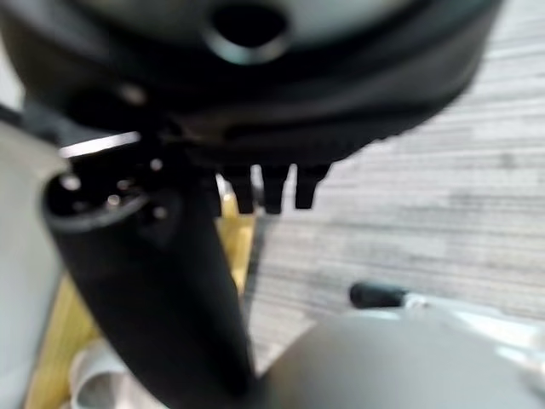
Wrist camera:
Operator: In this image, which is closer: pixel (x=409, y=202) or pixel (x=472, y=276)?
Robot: Pixel (x=472, y=276)
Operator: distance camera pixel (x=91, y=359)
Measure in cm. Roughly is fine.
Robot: 43 cm
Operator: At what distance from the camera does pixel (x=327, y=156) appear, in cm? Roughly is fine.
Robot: 7 cm
